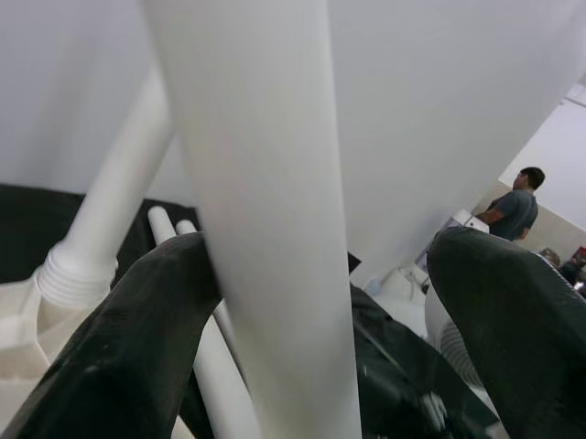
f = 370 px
Between the spot at [492, 380] and the spot at [156, 154], the nearer to the camera turns out to be the spot at [492, 380].
From the viewpoint of this photo, the spot at [295, 66] is 64 mm away.
Seen from the camera, the spot at [295, 78] lies at a depth of 65 mm.
The distance separating the spot at [295, 66] and the spot at [295, 78] is roughly 2 mm.
